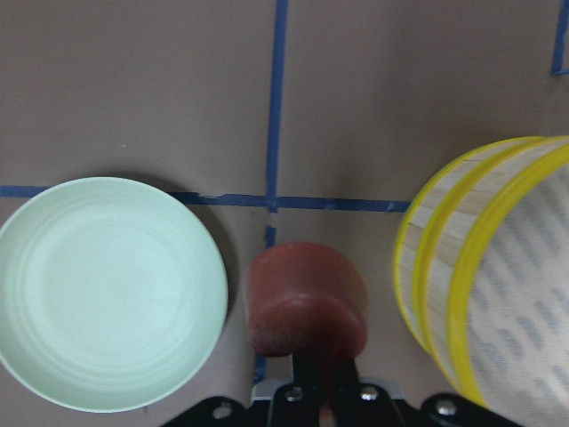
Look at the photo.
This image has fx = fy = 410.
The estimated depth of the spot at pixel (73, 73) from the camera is 345mm.
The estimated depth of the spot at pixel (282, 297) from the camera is 132mm.
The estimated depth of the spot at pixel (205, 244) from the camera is 346mm.
